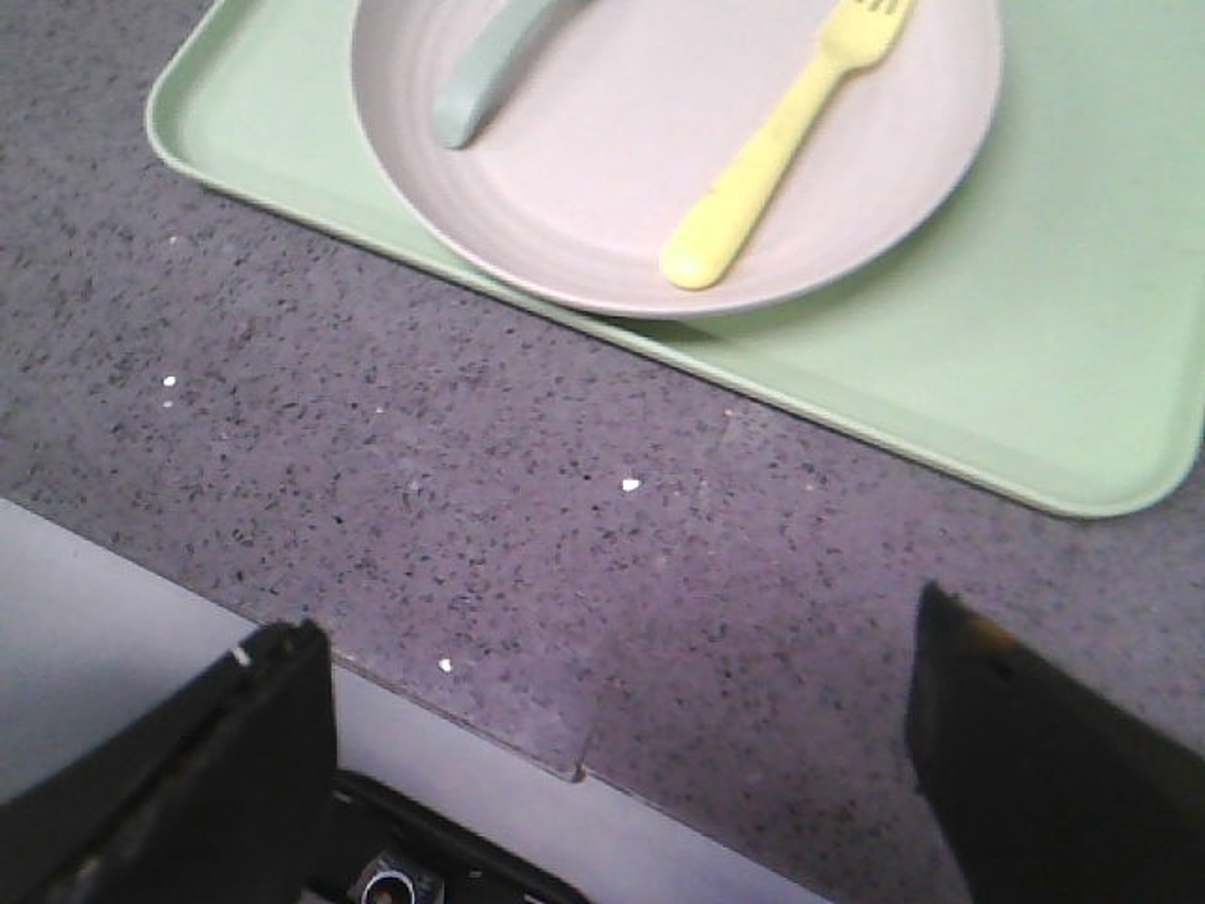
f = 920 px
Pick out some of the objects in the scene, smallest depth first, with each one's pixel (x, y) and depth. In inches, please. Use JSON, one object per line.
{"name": "light green tray", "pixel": [1040, 341], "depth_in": 12.0}
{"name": "gray-green utensil handle", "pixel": [475, 87], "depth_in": 13.5}
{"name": "yellow plastic fork", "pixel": [855, 34], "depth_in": 13.7}

